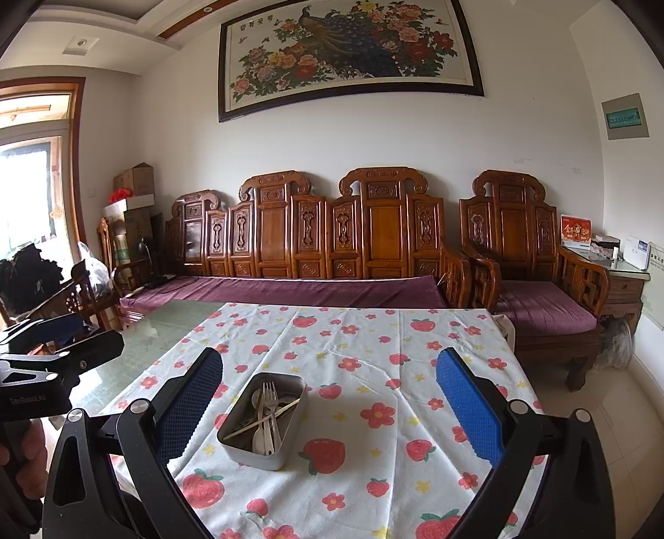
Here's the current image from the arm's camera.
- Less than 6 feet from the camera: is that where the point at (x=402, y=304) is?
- Yes.
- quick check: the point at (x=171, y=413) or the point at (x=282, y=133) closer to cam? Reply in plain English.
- Of the point at (x=171, y=413) and the point at (x=282, y=133), the shallower in depth is the point at (x=171, y=413).
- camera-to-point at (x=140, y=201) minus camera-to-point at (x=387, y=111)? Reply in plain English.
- Taking the point at (x=387, y=111) as the reference, the point at (x=140, y=201) is farther away by 1.1 feet.
